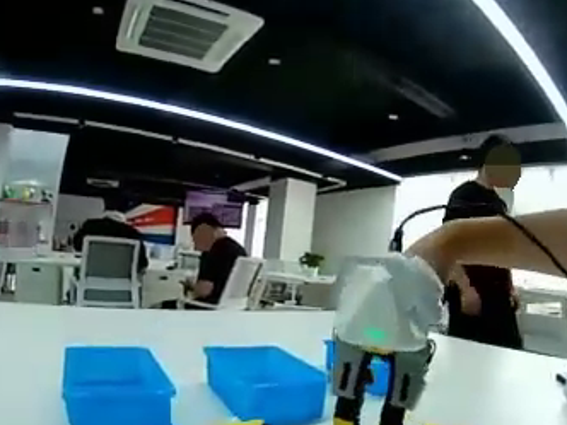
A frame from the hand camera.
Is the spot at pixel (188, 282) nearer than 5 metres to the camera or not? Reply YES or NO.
YES.

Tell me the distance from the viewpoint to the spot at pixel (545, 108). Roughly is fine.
It's about 282 centimetres away.

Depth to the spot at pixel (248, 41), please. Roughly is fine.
269 centimetres or so.

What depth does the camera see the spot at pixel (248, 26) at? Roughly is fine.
222 centimetres or so.

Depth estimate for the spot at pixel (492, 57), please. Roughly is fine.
It's roughly 236 centimetres from the lens.

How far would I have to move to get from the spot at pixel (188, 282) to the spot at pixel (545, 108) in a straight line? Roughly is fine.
Best guess: 366 centimetres.

